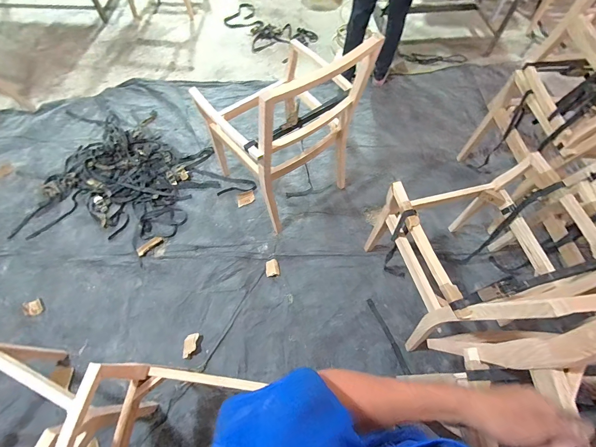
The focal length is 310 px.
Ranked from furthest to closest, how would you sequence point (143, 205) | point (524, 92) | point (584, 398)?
1. point (143, 205)
2. point (524, 92)
3. point (584, 398)

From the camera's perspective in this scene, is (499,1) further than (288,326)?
Yes

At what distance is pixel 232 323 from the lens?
1.415m

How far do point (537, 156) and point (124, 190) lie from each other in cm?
194.0

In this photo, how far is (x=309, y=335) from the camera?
4.598 ft

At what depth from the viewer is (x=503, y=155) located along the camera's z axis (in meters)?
1.820

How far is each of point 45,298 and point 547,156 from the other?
2.308 metres

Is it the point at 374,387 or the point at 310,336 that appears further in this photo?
the point at 310,336

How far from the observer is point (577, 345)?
0.492 metres

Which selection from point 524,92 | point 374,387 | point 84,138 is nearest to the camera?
point 374,387

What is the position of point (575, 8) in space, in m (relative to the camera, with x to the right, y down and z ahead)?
(0.971, -0.753, 1.069)

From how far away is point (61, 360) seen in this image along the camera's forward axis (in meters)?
1.302

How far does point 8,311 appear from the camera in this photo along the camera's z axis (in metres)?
1.420

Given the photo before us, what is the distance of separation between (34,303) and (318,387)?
5.605ft

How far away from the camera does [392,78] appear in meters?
2.182

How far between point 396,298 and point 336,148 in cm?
79.2

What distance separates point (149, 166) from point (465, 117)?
6.652 ft

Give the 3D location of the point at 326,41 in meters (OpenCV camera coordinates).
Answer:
(0.226, -1.432, 2.401)

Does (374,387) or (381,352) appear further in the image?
(381,352)

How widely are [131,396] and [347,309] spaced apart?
914 mm

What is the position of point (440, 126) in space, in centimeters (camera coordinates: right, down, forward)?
(93.1, -63.5, 198.9)

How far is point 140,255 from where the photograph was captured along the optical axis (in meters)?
1.540

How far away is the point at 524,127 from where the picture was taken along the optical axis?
1898mm
